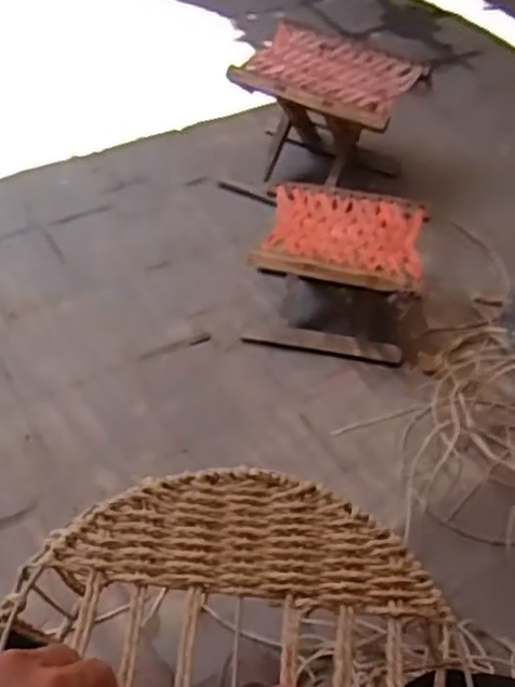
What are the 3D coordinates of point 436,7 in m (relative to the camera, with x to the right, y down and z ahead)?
(0.526, -0.968, 2.574)

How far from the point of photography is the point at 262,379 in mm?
1347

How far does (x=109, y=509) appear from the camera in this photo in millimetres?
434

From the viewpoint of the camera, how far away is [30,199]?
5.213 ft

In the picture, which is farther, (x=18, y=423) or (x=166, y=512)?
(x=18, y=423)

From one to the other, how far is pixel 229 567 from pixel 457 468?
87.3cm

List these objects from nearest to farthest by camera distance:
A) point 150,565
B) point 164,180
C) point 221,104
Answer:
1. point 150,565
2. point 164,180
3. point 221,104

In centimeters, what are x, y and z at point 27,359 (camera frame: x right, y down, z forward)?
(-40.2, 3.4, 128.4)

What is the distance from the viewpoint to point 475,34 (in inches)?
97.99

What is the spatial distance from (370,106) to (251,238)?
32.6 centimetres

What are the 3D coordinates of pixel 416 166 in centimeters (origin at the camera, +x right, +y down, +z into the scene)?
(34.4, -36.8, 180.8)

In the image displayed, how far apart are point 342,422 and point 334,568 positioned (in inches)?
32.76

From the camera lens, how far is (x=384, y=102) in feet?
5.16

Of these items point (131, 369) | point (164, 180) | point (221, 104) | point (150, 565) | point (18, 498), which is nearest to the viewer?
point (150, 565)

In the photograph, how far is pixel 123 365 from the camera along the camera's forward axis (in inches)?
51.77

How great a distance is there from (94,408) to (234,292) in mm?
388

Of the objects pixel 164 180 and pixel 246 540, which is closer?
pixel 246 540

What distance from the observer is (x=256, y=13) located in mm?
2414

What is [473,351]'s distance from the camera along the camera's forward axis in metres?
1.45

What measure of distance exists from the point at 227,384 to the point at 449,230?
0.65 meters

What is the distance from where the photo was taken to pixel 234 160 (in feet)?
5.85

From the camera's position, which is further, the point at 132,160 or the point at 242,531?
the point at 132,160

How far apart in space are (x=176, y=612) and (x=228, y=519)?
0.57 m
